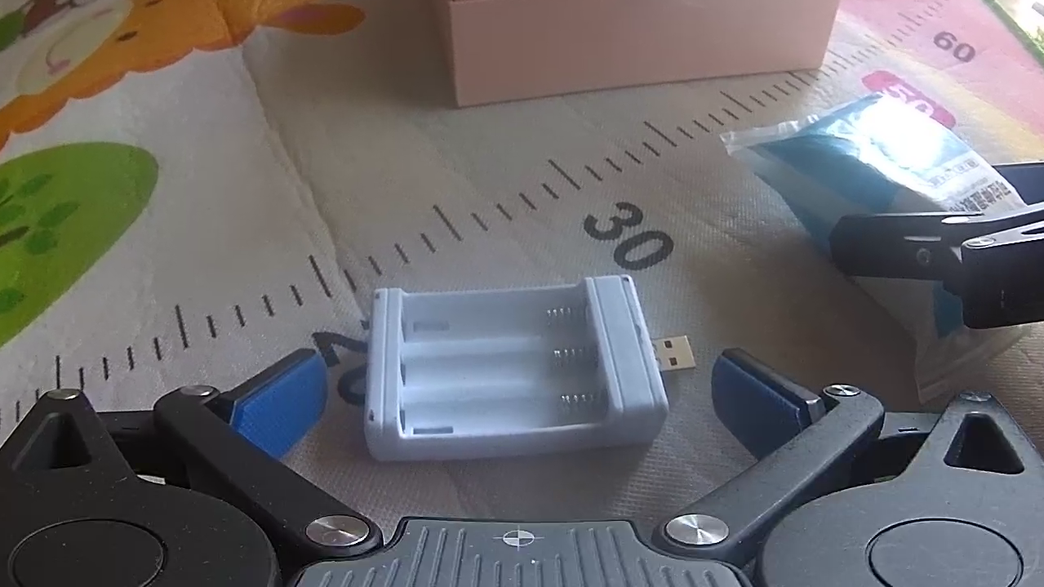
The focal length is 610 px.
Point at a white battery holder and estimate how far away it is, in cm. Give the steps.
Location: (515, 369)
Opposite edges: (367, 377), (656, 361)
Size in the image = sqrt((656 - 367)**2 + (377 - 361)**2) = 289 px
Physical size ~ 7.1 cm
Depth = focal length * physical size / size in the image = 610 * 7.1 / 289 = 15.0 cm
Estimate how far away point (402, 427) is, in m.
0.14
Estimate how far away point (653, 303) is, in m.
0.19
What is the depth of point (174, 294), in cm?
18.5
